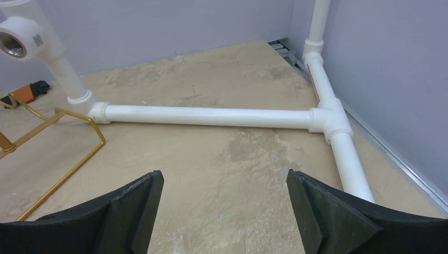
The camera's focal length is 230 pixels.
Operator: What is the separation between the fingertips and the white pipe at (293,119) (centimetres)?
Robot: 20.2
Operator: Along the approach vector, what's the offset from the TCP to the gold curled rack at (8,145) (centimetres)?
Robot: 10.0
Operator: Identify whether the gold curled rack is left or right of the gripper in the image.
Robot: left
